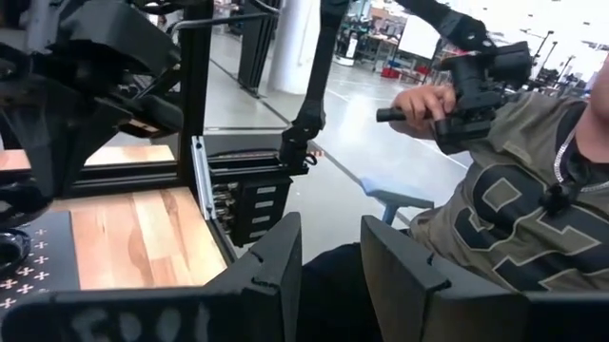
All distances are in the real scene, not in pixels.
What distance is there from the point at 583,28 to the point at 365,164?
12.230 feet

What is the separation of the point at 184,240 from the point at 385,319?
1.482 ft

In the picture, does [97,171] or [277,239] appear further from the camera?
[97,171]

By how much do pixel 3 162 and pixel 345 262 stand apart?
0.674 m

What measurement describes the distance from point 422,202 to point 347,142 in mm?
2366

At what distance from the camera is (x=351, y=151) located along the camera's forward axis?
3.056 m

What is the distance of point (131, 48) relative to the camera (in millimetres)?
210

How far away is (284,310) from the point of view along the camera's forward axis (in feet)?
0.223

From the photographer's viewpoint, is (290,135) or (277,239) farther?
(290,135)

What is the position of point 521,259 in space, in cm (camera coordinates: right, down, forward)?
(38.1, 15.3, 54.2)

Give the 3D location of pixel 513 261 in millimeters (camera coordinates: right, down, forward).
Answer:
(374, 160, 553)

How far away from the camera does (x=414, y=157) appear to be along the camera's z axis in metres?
3.310

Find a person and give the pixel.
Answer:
[515, 218]

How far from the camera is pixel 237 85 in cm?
393.2

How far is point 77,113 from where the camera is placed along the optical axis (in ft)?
0.728

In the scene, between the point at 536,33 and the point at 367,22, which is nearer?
the point at 536,33

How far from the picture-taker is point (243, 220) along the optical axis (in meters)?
0.706

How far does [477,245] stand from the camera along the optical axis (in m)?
0.626
